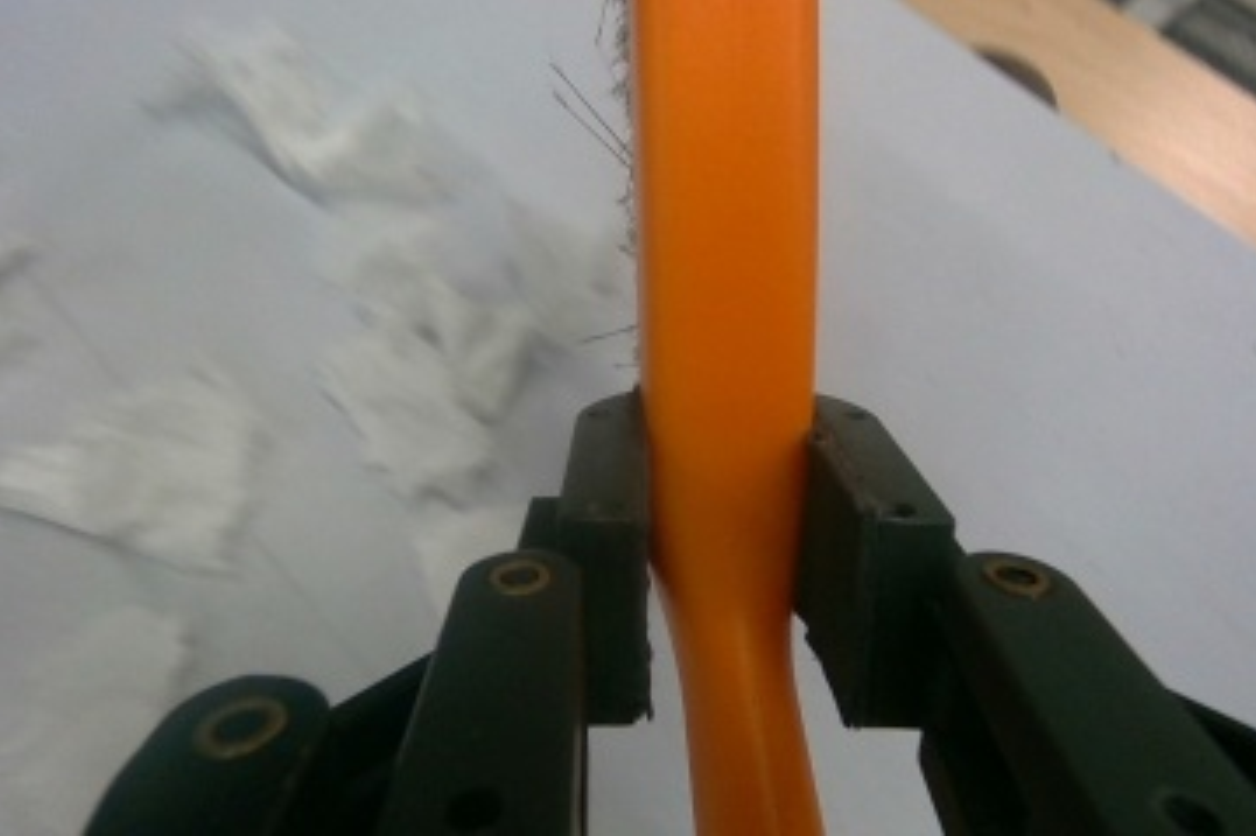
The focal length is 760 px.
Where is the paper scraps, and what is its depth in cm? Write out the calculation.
Pixel: (176, 470)
Edges: (104, 538), (143, 386)
Size in the image = √((143 - 104)² + (538 - 386)²) = 157 px
Physical size ≈ 4.3 cm
Distance from the camera = focal length × physical size / size in the image = 760 × 4.3 / 157 = 20.8 cm
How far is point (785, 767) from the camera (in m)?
0.095
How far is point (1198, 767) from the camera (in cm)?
4.9
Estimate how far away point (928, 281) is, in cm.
24.6
